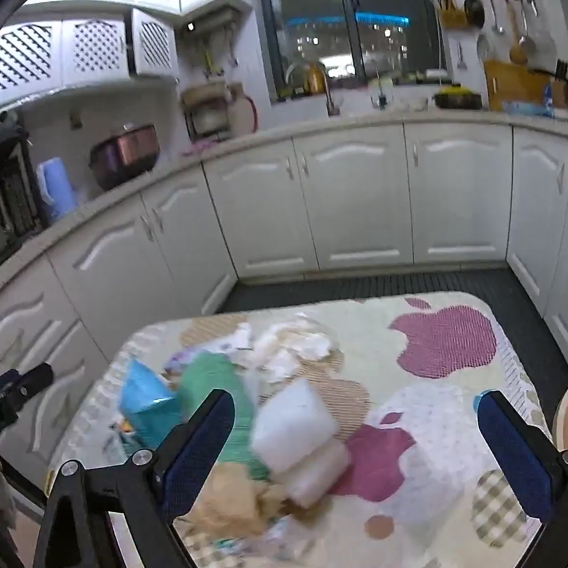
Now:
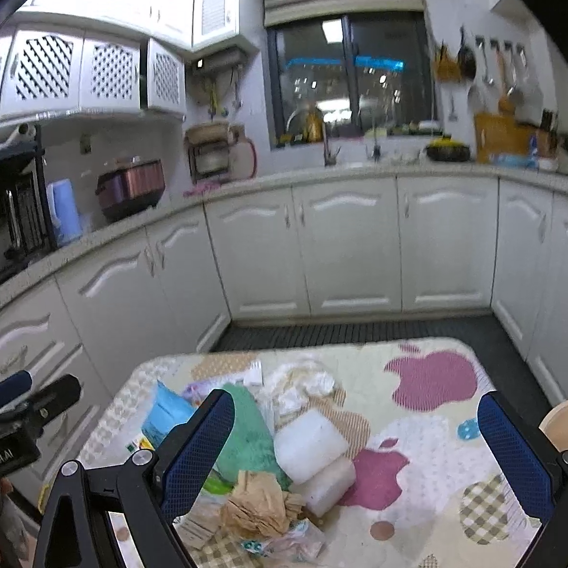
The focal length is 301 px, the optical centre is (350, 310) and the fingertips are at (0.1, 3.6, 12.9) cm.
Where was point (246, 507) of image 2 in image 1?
[213, 506]
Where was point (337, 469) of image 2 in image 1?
[325, 454]
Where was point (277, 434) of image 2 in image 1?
[260, 410]
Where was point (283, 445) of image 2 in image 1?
[261, 427]
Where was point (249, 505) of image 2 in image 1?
[217, 503]
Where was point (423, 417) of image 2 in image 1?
[433, 386]
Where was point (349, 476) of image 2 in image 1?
[340, 461]
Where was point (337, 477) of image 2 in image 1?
[325, 464]
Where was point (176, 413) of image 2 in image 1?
[146, 388]
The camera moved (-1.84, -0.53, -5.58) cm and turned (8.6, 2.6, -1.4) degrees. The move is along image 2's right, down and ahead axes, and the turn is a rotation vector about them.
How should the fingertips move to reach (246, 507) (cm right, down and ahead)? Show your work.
Same point in image 1: (213, 506)
Lens distortion: too large to triangulate
Depth by eye ≈ 17.4 cm
Right of the camera ≈ -7.5 cm
Down from the camera ≈ 14.3 cm
From the fingertips = (right, down, depth) - fingertips = (-7.5, 14.3, 17.4) - (0.1, 3.6, 12.9) = (-7.6, 10.7, 4.5) cm
Would the fingertips close on that exact spot? no
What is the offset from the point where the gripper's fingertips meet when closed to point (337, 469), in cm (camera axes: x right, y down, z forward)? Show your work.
Same point in image 1: (325, 454)
Lens distortion: too large to triangulate
Depth by eye ≈ 24.2 cm
Right of the camera ≈ -1.1 cm
Down from the camera ≈ 14.2 cm
From the fingertips = (right, down, depth) - fingertips = (-1.1, 14.2, 24.2) - (0.1, 3.6, 12.9) = (-1.2, 10.6, 11.3) cm
Would the fingertips close on that exact spot? no
